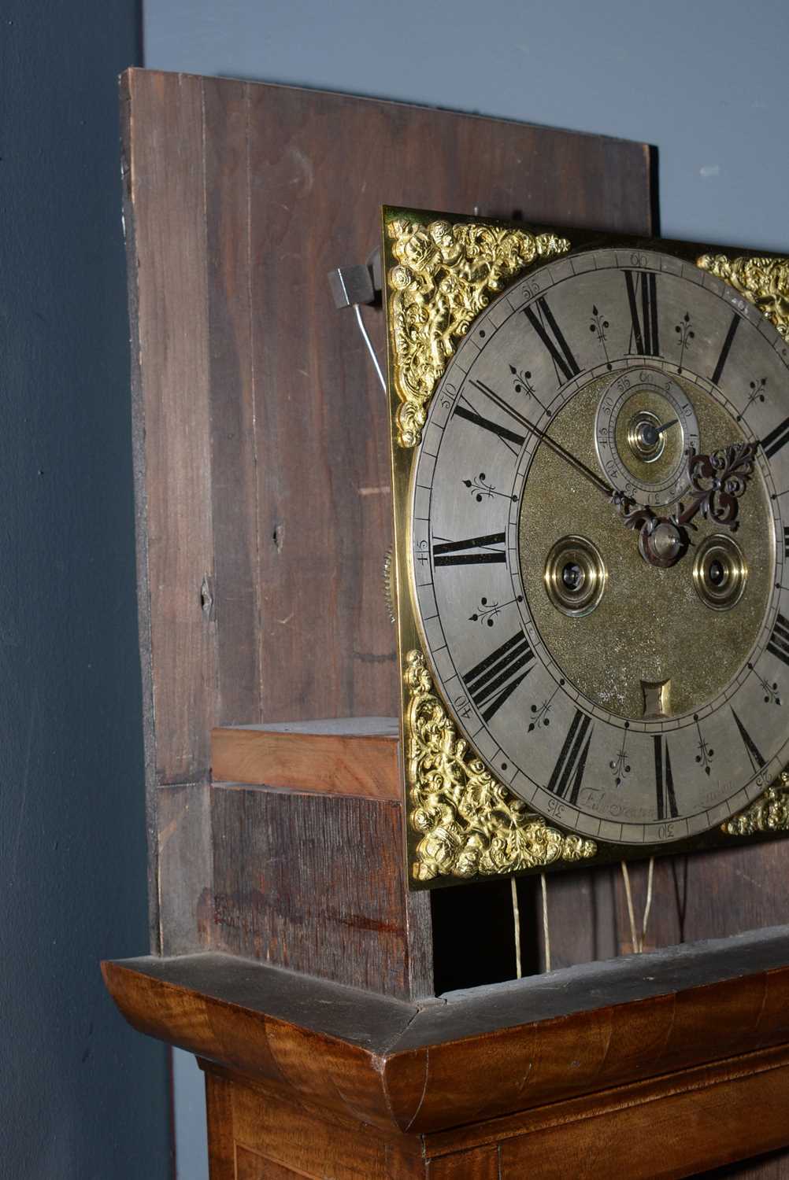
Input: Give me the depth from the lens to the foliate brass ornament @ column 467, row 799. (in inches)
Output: 38.7 in.
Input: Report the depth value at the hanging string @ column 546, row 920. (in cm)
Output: 115.3 cm.
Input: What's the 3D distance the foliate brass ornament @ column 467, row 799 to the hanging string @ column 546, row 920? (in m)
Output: 0.189 m.
